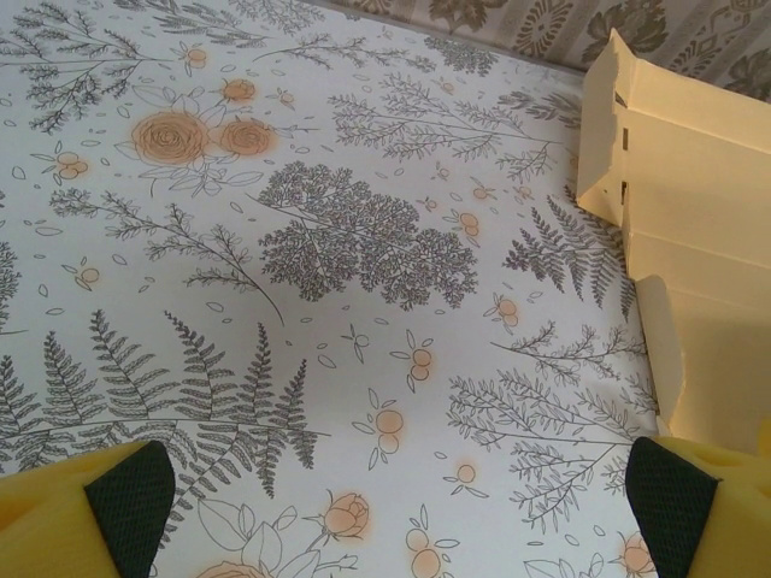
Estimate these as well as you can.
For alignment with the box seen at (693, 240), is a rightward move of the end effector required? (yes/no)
Yes
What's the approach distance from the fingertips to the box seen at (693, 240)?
About 239 mm.
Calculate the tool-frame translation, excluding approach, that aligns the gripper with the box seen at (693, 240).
210 mm right, 39 mm down.
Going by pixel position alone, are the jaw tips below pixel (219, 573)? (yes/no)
No.
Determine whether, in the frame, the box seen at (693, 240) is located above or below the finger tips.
Above.
